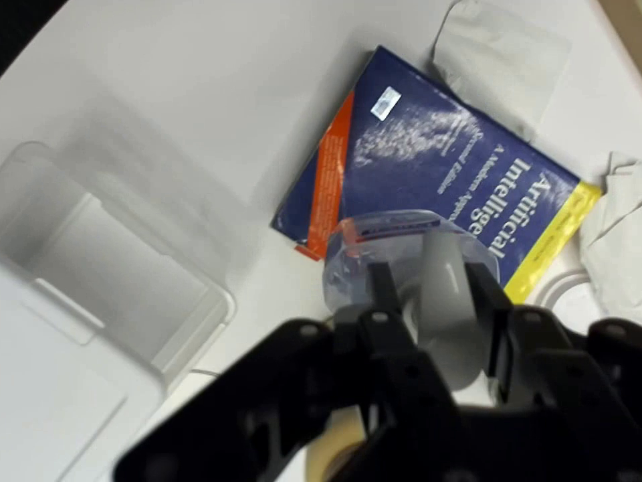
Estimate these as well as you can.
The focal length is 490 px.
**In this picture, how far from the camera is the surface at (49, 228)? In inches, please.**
About 19.0 inches

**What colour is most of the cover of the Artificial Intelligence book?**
Most of the book's cover is dark blue.

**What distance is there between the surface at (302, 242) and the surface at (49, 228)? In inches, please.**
About 9.8 inches

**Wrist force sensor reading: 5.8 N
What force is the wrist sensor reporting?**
The wrist sensor is reporting a force of 5.8 N.

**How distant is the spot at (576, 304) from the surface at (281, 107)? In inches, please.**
About 13.9 inches

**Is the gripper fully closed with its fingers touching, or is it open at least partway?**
Open at least partway

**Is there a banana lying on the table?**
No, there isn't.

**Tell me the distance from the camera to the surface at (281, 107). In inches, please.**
About 18.4 inches

